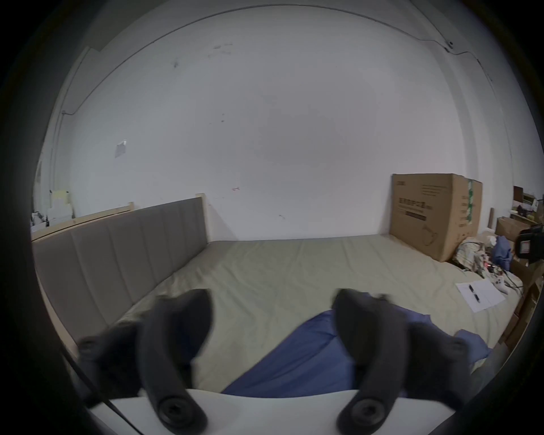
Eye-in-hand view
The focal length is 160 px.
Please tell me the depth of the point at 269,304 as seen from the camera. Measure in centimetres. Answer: Somewhere near 50.2 centimetres.
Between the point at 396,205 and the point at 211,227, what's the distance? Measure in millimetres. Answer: roughly 1499 millimetres
